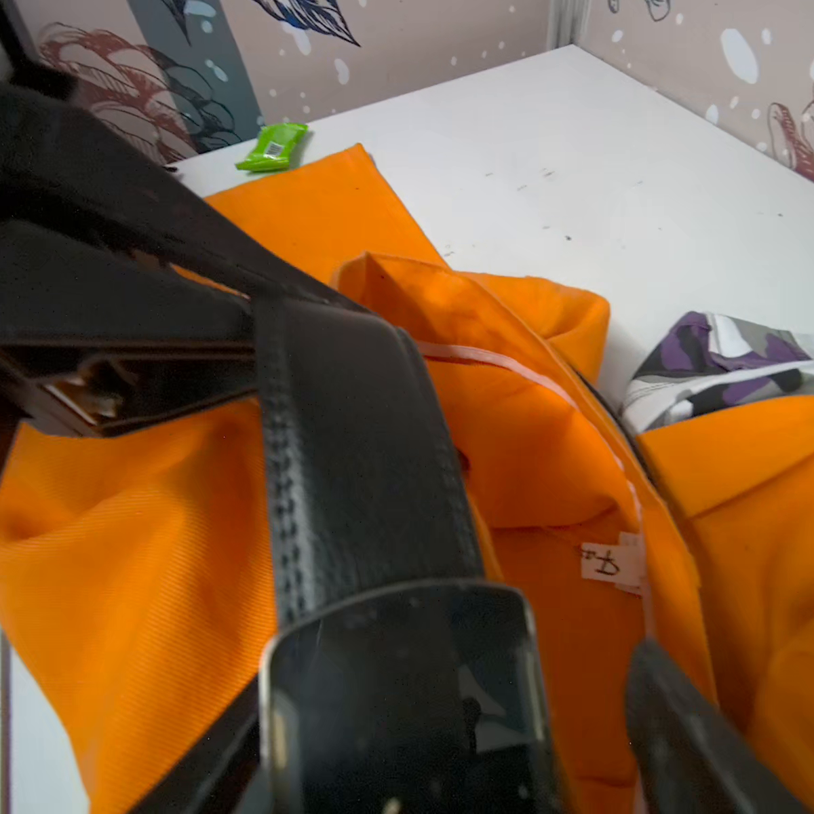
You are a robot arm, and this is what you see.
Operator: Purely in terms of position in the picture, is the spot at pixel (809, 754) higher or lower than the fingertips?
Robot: In the picture, the spot at pixel (809, 754) appears lower than the fingertips.
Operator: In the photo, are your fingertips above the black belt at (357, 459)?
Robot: No.
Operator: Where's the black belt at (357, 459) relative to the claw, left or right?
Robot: Looks like left.
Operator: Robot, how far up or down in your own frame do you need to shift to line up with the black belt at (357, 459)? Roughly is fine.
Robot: 0.04 m up in the tool frame.
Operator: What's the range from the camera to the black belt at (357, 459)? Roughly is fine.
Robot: It's about 0.08 m away.
